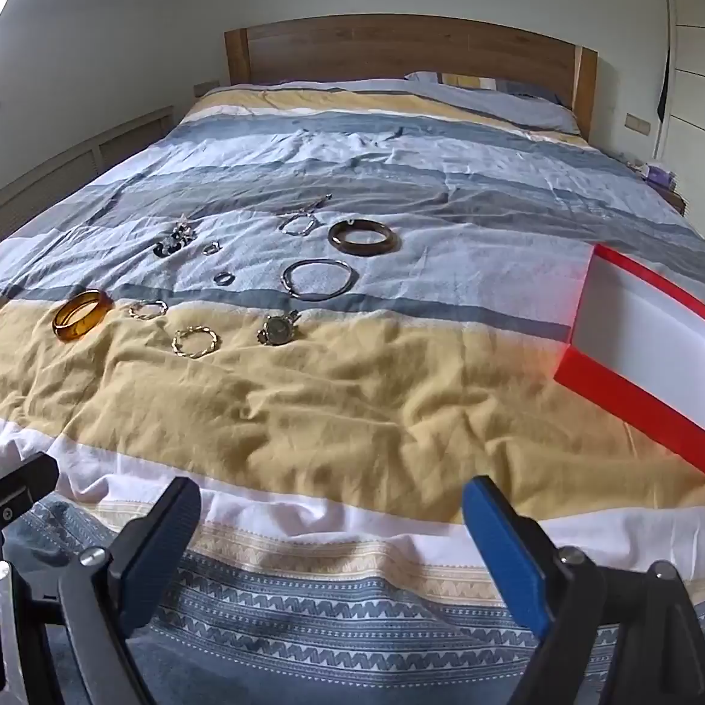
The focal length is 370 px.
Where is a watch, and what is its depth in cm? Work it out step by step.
Pixel: (277, 328)
Edge pixels: (256, 335), (293, 326)
Size in the image = sqrt((293 - 256)^2 + (335 - 326)^2) = 38 px
Real size: about 3.1 cm
Distance = focal length * real size / size in the image = 370 * 3.1 / 38 = 30.2 cm
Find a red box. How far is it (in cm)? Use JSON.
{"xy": [650, 353], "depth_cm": 26.1}
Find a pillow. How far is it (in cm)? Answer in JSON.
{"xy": [479, 83], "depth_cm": 117.0}
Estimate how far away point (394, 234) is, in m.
0.402
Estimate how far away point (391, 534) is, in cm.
18.5
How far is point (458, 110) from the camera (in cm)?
107.3
